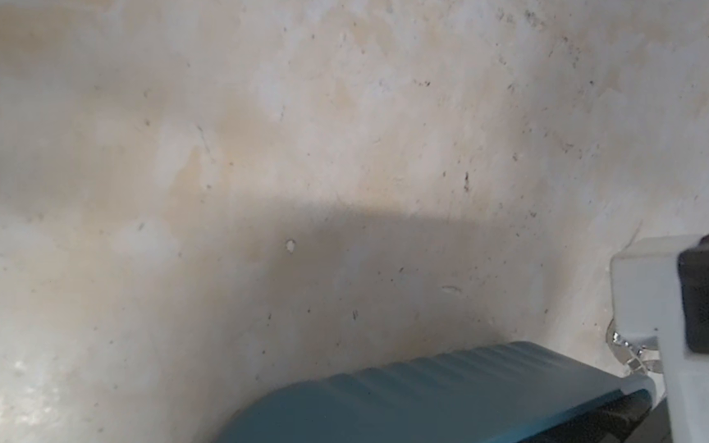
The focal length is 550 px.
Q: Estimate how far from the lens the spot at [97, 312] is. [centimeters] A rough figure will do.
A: approx. 13 centimeters
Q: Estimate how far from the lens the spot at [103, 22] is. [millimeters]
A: approx. 116 millimeters
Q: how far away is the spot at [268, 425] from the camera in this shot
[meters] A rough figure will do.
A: approx. 0.17 meters
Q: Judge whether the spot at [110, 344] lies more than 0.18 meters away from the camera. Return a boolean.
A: false
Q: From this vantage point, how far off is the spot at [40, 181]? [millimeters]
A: approx. 116 millimeters
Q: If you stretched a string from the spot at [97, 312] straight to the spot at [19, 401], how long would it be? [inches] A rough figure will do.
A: approx. 1 inch
